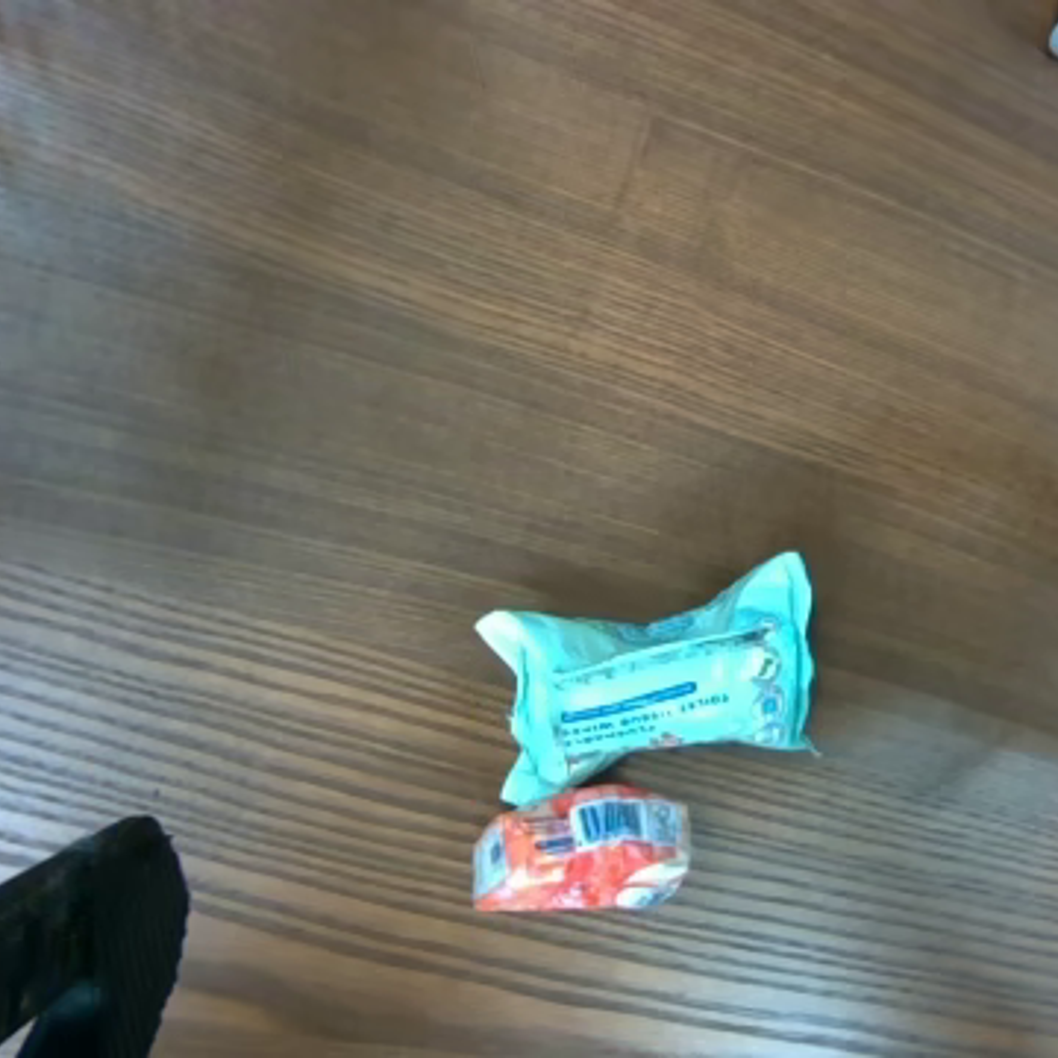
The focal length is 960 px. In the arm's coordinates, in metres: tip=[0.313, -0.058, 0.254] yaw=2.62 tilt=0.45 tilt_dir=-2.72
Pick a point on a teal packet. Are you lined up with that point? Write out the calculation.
Teal packet: pixel (695, 677)
Going straight down, the gripper lands at: (460, 553)
Error right in the picture ≈ 0.078 m
Error up in the picture ≈ -0.041 m
Picture right, in the arm's axes = (cos(yaw), sin(yaw)) = (cos(2.62), sin(2.62)) = (-0.867, 0.498)
Picture up, in the arm's axes = (-sin(yaw), cos(yaw)) = (-0.498, -0.867)
Move = error right * picture right + error up * picture up = 0.078 * (-0.867, 0.498) + (-0.041) * (-0.498, -0.867) = (-0.047, 0.074) m
New position = tip + move = (0.313, -0.058) + (-0.047, 0.074) = (0.266, 0.016) m
Distance to move = sqrt((-0.047)^2 + 0.074^2) = 0.088 m
Lined up (within 0.02 m)? 0.088 >= 0.02, so no
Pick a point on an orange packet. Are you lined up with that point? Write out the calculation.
Orange packet: pixel (577, 853)
Going straight down, the gripper lands at: (460, 553)
Error right in the picture ≈ 0.035 m
Error up in the picture ≈ -0.100 m
Picture right, in the arm's axes = (cos(yaw), sin(yaw)) = (cos(2.62), sin(2.62)) = (-0.867, 0.498)
Picture up, in the arm's axes = (-sin(yaw), cos(yaw)) = (-0.498, -0.867)
Move = error right * picture right + error up * picture up = 0.035 * (-0.867, 0.498) + (-0.100) * (-0.498, -0.867) = (0.019, 0.104) m
New position = tip + move = (0.313, -0.058) + (0.019, 0.104) = (0.332, 0.046) m
Distance to move = sqrt(0.019^2 + 0.104^2) = 0.106 m
Lined up (within 0.02 m)? 0.106 >= 0.02, so no
